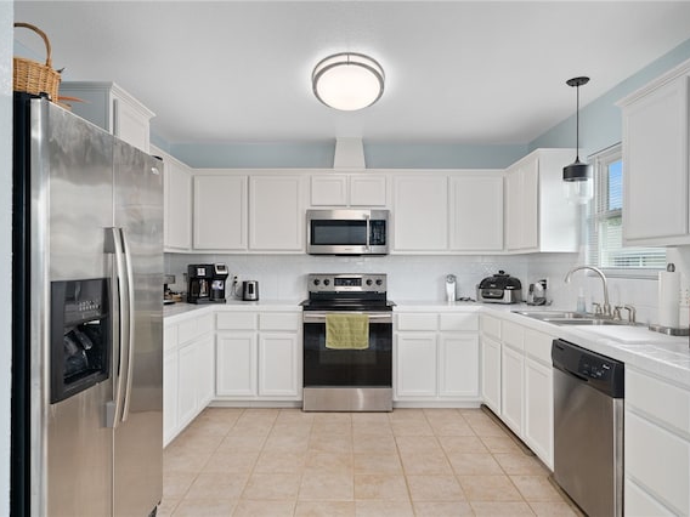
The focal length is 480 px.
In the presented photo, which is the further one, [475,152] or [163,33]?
[475,152]

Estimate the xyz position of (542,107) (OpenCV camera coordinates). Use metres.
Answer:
(1.51, -1.16, 3.62)

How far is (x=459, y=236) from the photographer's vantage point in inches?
175

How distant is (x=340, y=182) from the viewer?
4474mm

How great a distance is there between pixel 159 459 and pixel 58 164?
1.51m

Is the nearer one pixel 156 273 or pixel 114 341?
pixel 114 341

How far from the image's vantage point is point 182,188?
14.0 ft

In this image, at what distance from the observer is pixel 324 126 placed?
13.7 feet

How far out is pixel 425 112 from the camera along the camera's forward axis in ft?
12.3

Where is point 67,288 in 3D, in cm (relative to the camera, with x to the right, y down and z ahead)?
(-88, 9, 152)

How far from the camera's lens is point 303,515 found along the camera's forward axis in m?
2.40

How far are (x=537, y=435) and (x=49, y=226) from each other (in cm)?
278

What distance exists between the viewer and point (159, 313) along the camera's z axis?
2.25 meters

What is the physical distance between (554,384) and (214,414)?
2.75 m

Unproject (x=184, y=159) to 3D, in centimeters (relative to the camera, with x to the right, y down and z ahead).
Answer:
(-162, -100, 484)

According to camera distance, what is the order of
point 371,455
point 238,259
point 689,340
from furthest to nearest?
point 238,259
point 371,455
point 689,340

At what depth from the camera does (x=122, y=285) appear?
5.85ft

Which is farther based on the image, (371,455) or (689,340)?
(371,455)

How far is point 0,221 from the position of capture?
639 mm

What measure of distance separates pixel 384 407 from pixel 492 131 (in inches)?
104

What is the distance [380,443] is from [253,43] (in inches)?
106

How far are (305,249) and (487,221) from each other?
1729 mm

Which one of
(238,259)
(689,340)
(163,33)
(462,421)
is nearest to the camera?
(689,340)
